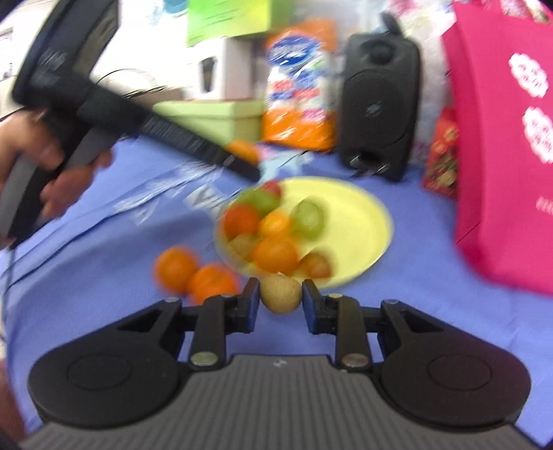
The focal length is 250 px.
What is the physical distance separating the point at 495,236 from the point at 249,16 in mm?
539

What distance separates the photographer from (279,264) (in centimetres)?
20.4

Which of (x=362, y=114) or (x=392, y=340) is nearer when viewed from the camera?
(x=392, y=340)

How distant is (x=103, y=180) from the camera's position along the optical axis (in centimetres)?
38.9

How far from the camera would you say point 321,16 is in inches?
15.51

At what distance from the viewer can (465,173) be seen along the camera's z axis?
242mm

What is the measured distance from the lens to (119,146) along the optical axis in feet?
1.791

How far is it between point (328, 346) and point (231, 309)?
0.103m

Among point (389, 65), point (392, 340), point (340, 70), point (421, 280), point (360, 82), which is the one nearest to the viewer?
point (392, 340)

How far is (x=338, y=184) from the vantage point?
326 millimetres

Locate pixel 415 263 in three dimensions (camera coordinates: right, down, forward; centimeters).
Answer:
(13.8, 4.1, 23.1)

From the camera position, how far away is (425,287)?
0.675 ft

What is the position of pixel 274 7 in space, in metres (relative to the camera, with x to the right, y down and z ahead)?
(-0.008, -0.413, 0.366)

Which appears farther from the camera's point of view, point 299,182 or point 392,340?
point 299,182

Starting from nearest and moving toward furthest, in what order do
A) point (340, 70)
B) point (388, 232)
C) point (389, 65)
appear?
point (388, 232) → point (389, 65) → point (340, 70)

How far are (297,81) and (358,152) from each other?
18.2cm

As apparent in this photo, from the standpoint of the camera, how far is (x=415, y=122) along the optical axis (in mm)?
312

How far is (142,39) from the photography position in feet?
2.250

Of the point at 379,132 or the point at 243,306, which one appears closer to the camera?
the point at 243,306

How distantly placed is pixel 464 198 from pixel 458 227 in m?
0.036

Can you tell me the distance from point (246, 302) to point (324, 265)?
0.115m

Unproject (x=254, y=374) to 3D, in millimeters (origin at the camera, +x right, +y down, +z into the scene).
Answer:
(-5, 34, 50)

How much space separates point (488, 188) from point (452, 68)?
0.221 metres
